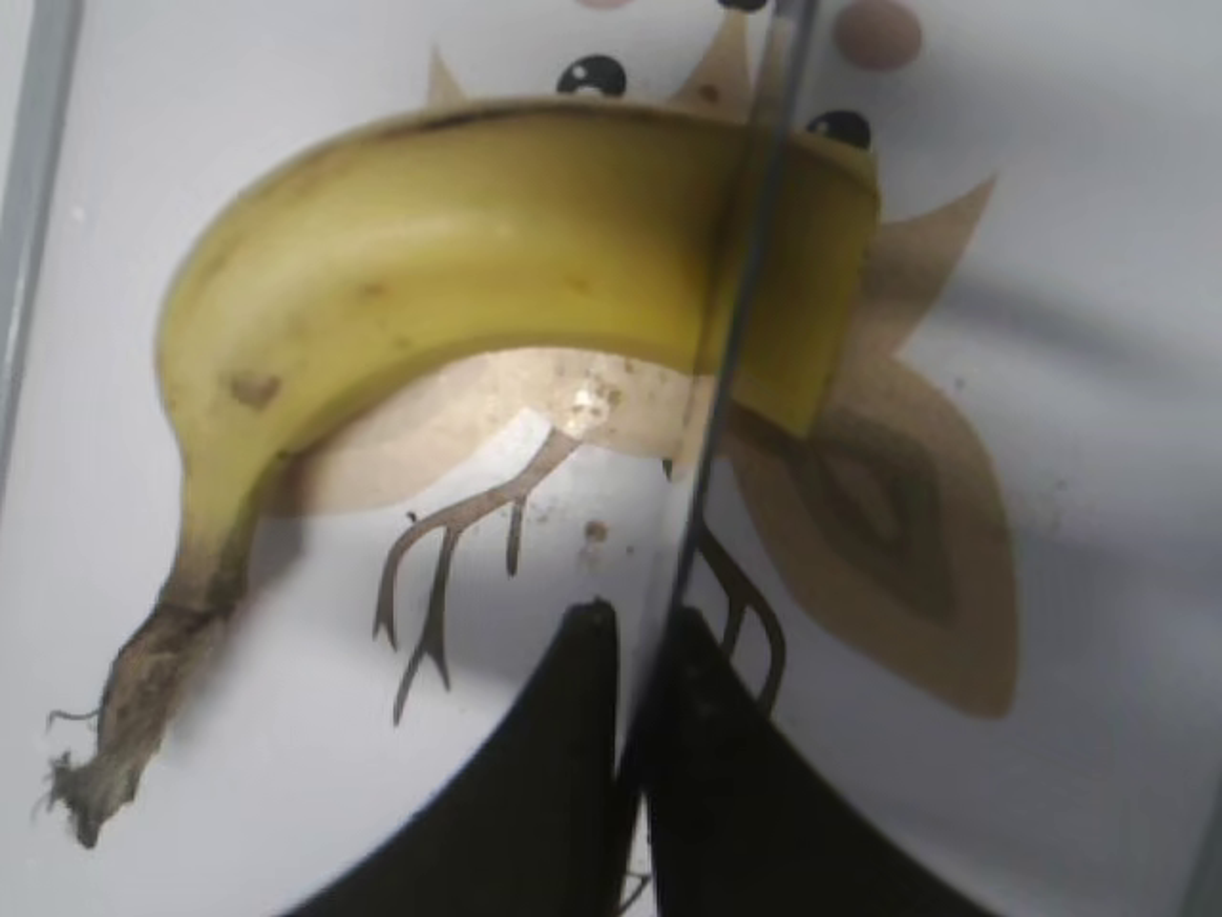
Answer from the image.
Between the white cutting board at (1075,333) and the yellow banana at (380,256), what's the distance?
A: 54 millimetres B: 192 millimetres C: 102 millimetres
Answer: C
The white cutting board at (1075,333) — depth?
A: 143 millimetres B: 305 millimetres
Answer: A
